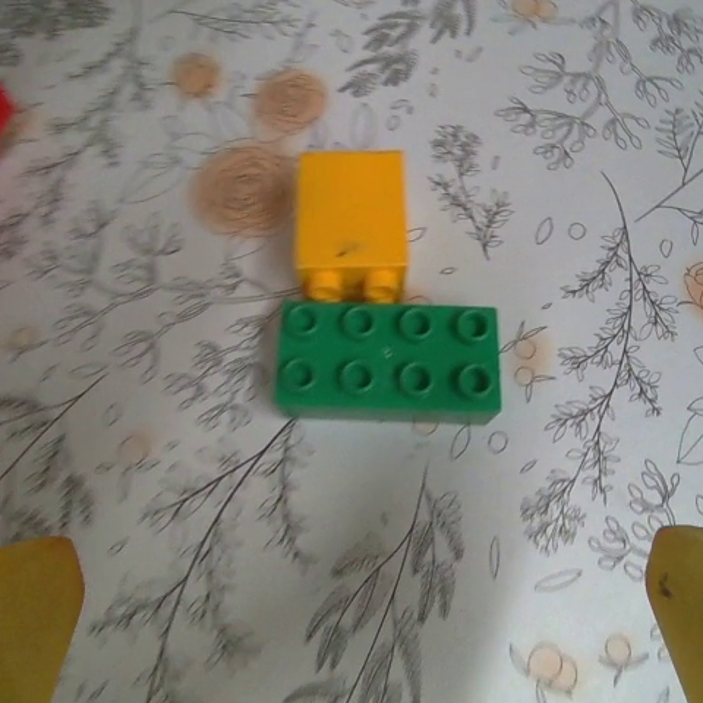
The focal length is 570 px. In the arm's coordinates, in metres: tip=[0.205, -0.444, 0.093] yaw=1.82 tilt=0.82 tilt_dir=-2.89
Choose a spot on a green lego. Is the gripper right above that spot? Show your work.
Green lego: pixel (365, 359)
Spot straight below the gripper: (364, 565)
Gap right in the image ≈ 0.001 m
Gap up in the image ≈ 0.054 m
Image right, in the arm's axes = (cos(yaw), sin(yaw)) = (cos(1.82), sin(1.82)) = (-0.247, 0.969)
Image up, in the arm's axes = (-sin(yaw), cos(yaw)) = (-0.969, -0.247)
Move = gap right · image right + gap up · image up = 0.001 · (-0.247, 0.969) + 0.054 · (-0.969, -0.247) = (-0.053, -0.012) m
Target = tip + move = (0.205, -0.444) + (-0.053, -0.012) = (0.152, -0.456) m
Length of the move = √((-0.053)² + (-0.012)²) = 0.054 m
Lined up (within 0.02 m)? 0.054 ≥ 0.02, so no
